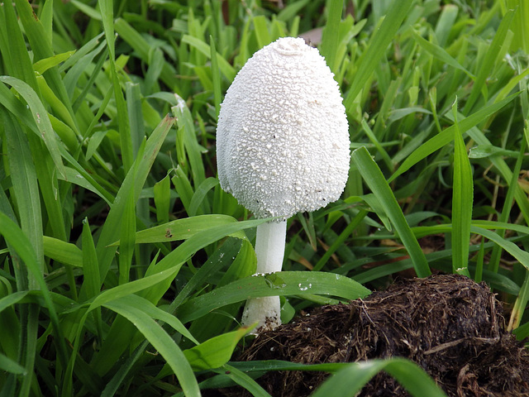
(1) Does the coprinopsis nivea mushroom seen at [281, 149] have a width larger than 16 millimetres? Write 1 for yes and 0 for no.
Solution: 1
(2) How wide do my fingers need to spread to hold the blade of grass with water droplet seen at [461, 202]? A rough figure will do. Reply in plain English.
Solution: To fit around the blade of grass with water droplet seen at [461, 202], the fingers should spread 5 millimetres.
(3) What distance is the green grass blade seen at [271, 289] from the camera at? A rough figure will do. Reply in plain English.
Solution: The photo places the green grass blade seen at [271, 289] at a depth of 187 millimetres.
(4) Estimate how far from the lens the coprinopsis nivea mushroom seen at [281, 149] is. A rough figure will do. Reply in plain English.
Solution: Looking through the camera, the coprinopsis nivea mushroom seen at [281, 149] is about 181 millimetres away.
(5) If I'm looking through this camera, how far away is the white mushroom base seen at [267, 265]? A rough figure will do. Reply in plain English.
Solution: The white mushroom base seen at [267, 265] is at a depth of 203 millimetres.
